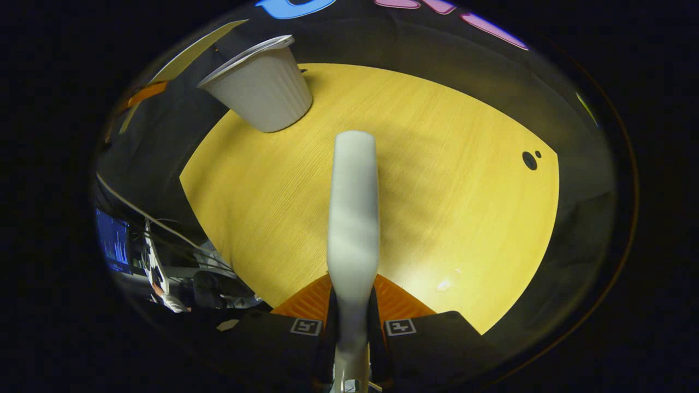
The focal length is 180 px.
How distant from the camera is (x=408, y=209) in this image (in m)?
0.237

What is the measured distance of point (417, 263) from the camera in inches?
8.57

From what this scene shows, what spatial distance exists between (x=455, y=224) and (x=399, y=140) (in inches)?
6.84

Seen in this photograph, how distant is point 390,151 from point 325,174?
11.1 centimetres

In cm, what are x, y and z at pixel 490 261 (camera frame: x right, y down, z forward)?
(21.8, 10.8, 19.1)

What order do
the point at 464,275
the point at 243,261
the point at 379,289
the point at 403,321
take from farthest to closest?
the point at 243,261
the point at 464,275
the point at 379,289
the point at 403,321

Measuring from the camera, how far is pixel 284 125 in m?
0.294

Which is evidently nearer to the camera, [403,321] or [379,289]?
[403,321]

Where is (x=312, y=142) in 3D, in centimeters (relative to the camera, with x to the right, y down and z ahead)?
(-6.7, -11.5, 28.4)

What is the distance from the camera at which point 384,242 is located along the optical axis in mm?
233

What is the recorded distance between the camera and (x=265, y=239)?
26.0 centimetres

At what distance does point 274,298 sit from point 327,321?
239 mm

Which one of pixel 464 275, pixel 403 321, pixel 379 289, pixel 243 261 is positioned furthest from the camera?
pixel 243 261

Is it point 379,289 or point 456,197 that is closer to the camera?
point 379,289

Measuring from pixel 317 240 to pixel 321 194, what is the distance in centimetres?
7.9

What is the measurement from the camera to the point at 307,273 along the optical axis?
0.782ft

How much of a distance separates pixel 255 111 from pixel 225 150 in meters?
0.163

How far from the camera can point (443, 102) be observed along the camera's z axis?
0.868 ft

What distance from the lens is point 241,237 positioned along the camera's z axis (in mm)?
269

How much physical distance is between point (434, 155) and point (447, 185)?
6.0 centimetres

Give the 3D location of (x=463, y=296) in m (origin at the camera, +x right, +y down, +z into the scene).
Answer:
(0.174, 0.167, 0.189)

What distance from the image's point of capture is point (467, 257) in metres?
0.203

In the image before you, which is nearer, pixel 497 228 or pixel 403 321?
pixel 403 321
